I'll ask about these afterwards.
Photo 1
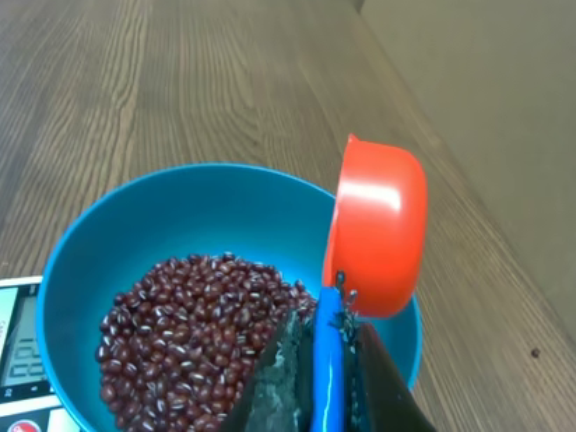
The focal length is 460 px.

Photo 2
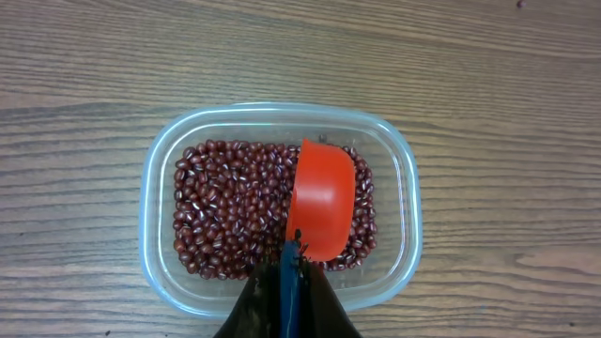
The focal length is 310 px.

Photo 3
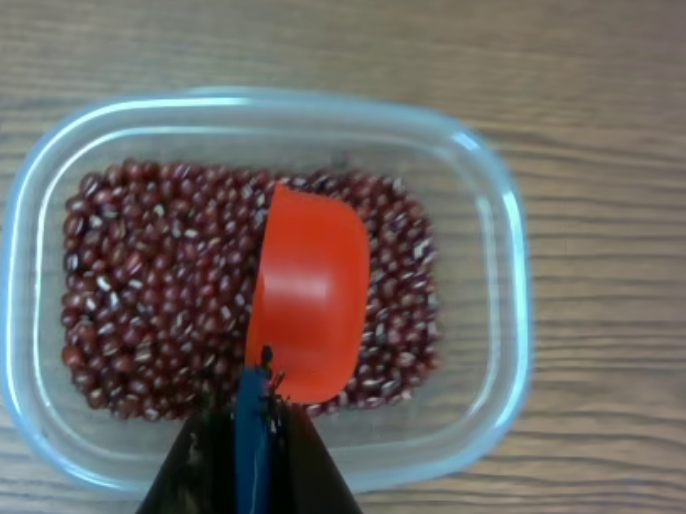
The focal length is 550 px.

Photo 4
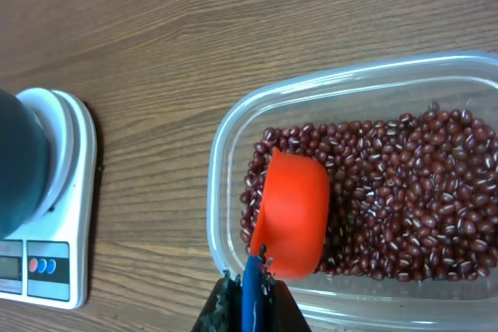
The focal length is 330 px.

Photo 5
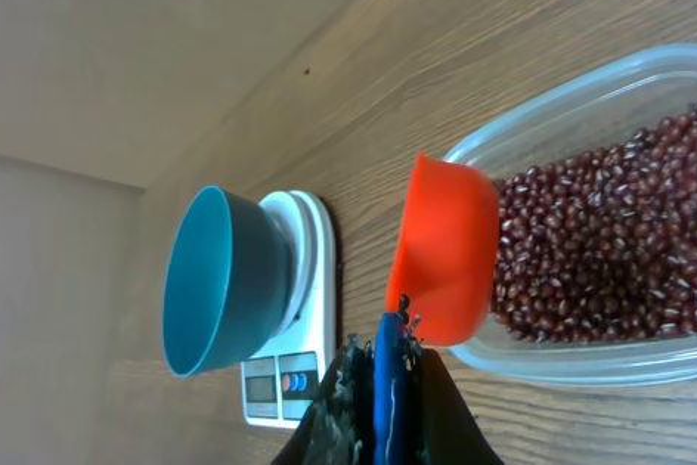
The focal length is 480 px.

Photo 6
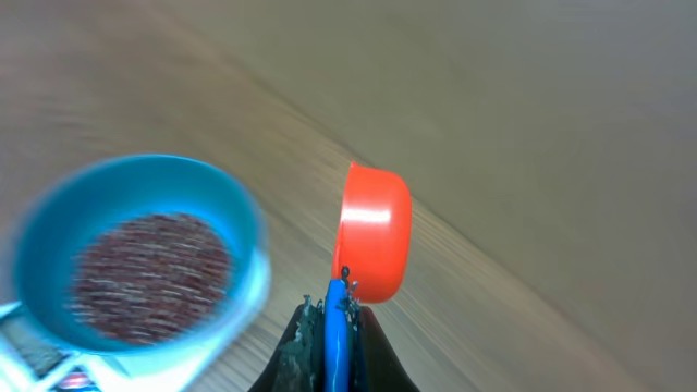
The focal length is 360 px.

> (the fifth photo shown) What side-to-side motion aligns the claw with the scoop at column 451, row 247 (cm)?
1.4 cm right.
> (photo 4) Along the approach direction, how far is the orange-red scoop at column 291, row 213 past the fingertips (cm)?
5.4 cm.
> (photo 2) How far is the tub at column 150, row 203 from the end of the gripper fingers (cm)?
9.9 cm.
